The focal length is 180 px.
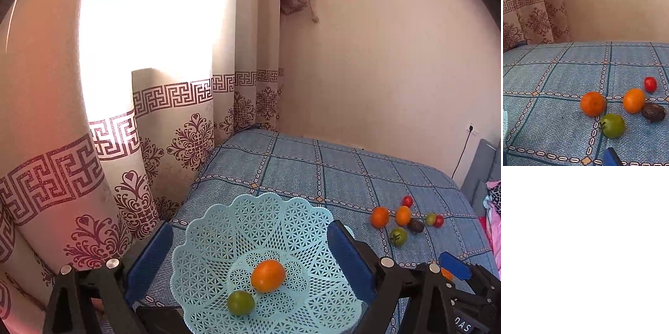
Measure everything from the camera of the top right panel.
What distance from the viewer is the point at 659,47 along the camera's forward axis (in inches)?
18.99

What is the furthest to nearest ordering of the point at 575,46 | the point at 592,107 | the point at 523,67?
the point at 575,46 > the point at 523,67 > the point at 592,107

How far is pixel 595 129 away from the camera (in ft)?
0.821

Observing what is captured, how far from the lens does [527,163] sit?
7.92 inches

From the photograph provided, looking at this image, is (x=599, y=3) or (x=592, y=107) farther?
(x=599, y=3)

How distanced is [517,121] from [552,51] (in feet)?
0.925

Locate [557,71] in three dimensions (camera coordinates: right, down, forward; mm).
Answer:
(-63, -25, 385)

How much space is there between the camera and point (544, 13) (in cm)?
76.3

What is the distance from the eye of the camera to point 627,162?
199 mm

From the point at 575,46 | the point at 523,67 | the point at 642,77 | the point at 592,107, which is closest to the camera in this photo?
the point at 592,107

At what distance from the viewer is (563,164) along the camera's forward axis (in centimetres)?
20.4

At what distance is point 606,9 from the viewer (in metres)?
1.036

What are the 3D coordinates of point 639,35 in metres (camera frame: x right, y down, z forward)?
(0.348, -0.308, 1.072)

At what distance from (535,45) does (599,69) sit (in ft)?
1.019

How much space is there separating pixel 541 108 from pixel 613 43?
335 millimetres

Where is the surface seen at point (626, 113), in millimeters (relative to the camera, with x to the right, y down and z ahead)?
(65, 47, 274)

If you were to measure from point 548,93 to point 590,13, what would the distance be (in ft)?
2.919

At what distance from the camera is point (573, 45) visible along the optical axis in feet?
1.789

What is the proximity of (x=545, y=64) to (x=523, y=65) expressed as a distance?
6.2cm

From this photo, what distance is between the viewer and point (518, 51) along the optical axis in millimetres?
552

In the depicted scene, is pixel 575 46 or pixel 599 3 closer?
pixel 575 46

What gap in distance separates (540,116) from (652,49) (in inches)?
14.22
